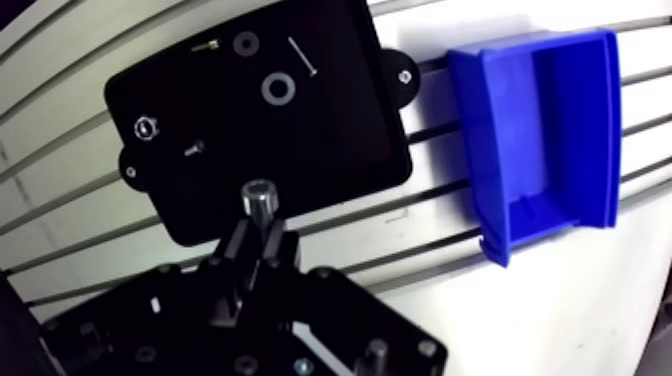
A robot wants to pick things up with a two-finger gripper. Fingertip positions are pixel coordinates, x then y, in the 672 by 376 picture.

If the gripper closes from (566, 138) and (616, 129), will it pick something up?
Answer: Yes

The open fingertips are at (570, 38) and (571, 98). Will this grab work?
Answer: No

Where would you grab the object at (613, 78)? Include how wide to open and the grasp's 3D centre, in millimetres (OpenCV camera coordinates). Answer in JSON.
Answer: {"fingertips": [[459, 159], [509, 149]], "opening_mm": 38, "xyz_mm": [102, -30, 242]}

